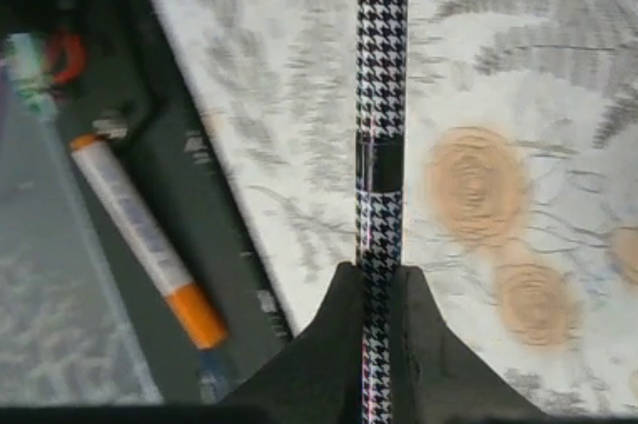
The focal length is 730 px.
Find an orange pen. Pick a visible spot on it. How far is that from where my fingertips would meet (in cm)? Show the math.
Where the fingertips would meet: at (383, 275), depth ≈ 14.9 cm
Orange pen: at (97, 162), depth ≈ 35.4 cm
Forward = object depth - fingertip depth = 35.4 - 14.9 = 20.5 cm
Right of the fingertips ≈ -14.2 cm
Down from the fingertips ≈ -3.0 cm
Distance = √(forward² + right² + down²) = √(20.5² + (-14.2)² + (-3.0)²) = 25.1 cm
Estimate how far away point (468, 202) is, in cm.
23.6
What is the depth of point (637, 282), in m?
0.203
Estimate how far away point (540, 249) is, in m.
0.221
